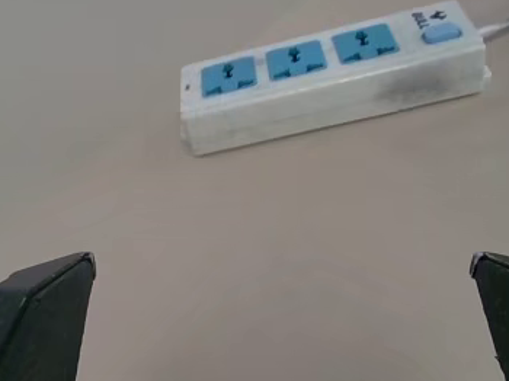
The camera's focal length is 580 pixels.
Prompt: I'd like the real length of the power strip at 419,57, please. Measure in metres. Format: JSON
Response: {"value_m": 0.169}

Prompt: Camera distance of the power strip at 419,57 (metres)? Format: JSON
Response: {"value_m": 0.312}

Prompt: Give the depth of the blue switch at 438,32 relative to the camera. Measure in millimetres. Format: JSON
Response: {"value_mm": 315}

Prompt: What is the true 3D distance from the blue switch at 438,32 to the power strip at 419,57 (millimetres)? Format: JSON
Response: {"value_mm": 19}

